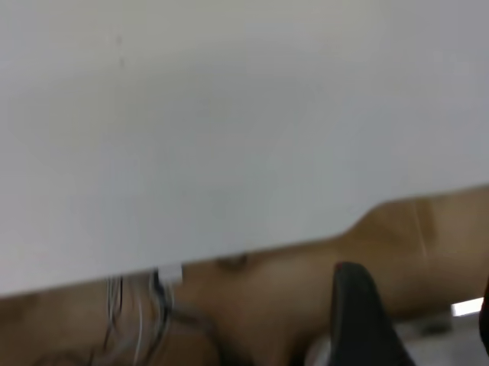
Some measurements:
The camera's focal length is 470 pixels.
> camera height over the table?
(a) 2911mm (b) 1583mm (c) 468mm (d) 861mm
(c) 468mm
